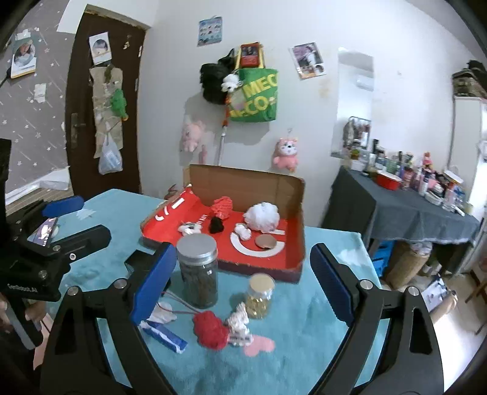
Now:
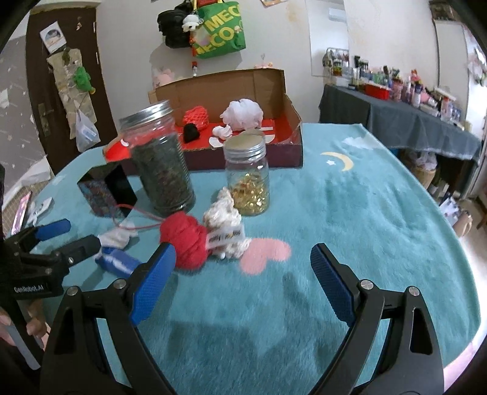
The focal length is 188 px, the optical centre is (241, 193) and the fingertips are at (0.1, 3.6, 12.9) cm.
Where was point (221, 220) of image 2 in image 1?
[239, 328]
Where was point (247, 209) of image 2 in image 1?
[253, 315]
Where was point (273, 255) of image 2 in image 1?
[263, 348]
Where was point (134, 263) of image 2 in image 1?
[176, 338]
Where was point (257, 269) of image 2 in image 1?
[253, 353]
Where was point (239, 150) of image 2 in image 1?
[258, 292]
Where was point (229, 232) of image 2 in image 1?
[243, 337]
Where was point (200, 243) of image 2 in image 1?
[224, 339]
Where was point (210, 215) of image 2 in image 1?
[232, 324]
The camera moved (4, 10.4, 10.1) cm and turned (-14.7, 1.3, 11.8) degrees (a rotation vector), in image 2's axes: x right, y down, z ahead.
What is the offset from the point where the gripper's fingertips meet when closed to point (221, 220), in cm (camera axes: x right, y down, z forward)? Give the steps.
Match in image 1: (239, 328)
Lens distortion: too large to triangulate
Depth by eye ≈ 15.2 cm
Right of the camera = (x - centre x) * depth / focal length = (221 - 241) * 15.2 / 188 = -1.6 cm
Down from the camera = (y - centre y) * depth / focal length = (220 - 193) * 15.2 / 188 = 2.2 cm
From the fingertips = (right, down, depth) - fingertips = (-1.6, 2.2, 15.2) - (0.1, 3.6, 12.9) = (-1.7, -1.4, 2.3) cm
Would closing now pinch that exact spot? no
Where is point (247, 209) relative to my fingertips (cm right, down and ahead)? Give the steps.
Match in image 1: (253, 315)
Lens distortion: too large to triangulate
Depth by eye ≈ 19.9 cm
Right of the camera = (x - centre x) * depth / focal length = (247 - 241) * 19.9 / 188 = 0.6 cm
Down from the camera = (y - centre y) * depth / focal length = (209 - 193) * 19.9 / 188 = 1.7 cm
From the fingertips = (right, down, depth) - fingertips = (0.6, 1.7, 19.9) - (0.1, 3.6, 12.9) = (0.5, -1.9, 7.0) cm
Would closing now pinch that exact spot? no
